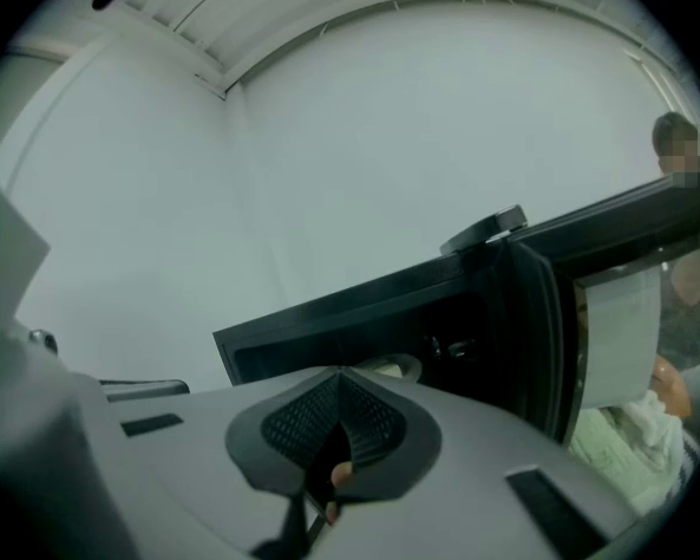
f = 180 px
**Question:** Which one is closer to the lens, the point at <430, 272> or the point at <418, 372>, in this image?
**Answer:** The point at <430, 272>

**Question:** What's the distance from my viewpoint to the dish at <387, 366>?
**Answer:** About 0.27m

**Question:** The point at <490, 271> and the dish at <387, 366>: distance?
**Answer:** About 0.22m

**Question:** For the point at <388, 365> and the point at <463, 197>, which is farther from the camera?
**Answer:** The point at <463, 197>

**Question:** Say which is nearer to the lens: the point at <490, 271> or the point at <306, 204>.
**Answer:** The point at <490, 271>

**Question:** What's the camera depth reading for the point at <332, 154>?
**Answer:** About 0.62m

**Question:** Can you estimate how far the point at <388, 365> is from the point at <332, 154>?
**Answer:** About 0.74m

